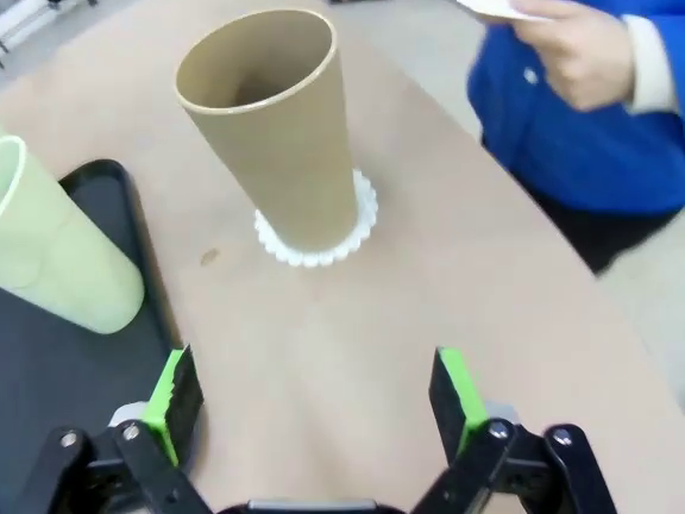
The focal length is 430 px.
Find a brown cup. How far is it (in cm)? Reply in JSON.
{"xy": [261, 86], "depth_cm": 25.3}
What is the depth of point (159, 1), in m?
0.610
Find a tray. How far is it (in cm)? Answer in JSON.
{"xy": [44, 374], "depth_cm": 31.5}
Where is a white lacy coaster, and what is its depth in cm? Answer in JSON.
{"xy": [284, 252], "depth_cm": 32.1}
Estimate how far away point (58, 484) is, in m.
0.071
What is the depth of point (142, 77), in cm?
49.3
